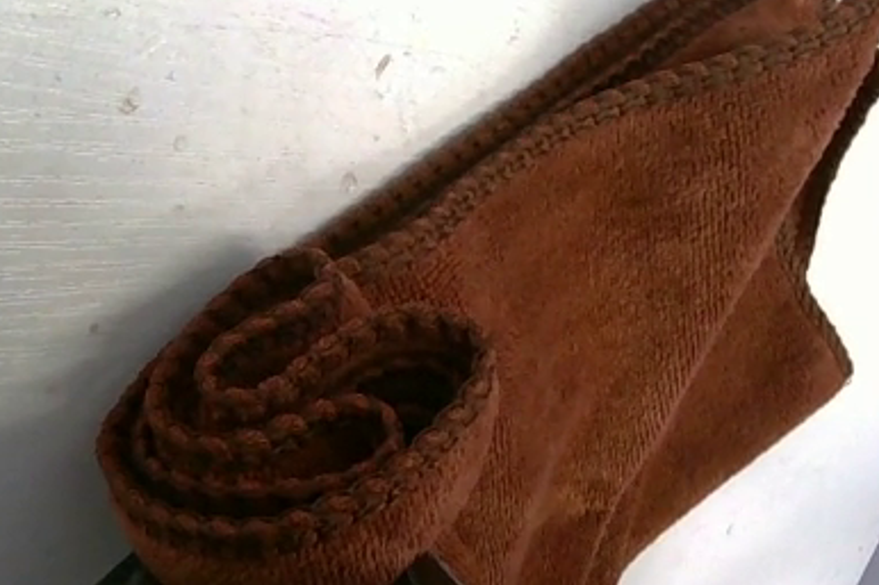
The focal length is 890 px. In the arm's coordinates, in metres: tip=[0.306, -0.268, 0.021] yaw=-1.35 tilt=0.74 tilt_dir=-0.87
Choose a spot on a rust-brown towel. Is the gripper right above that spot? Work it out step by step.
Rust-brown towel: pixel (531, 351)
Where the gripper would land: (247, 500)
Offset right in the image ~ 0.057 m
Offset up in the image ~ 0.017 m
Image right, in the arm's axes = (cos(yaw), sin(yaw)) = (cos(-1.35), sin(-1.35)) = (0.219, -0.976)
Image up, in the arm's axes = (-sin(yaw), cos(yaw)) = (0.976, 0.219)
Move = offset right * image right + offset up * image up = 0.057 * (0.219, -0.976) + 0.017 * (0.976, 0.219) = (0.029, -0.052) m
New position = tip + move = (0.306, -0.268) + (0.029, -0.052) = (0.335, -0.320) m
Distance to move = sqrt(0.029**2 + (-0.052)**2) = 0.060 m
Lined up (within 0.02 m)? 0.060 >= 0.02, so no
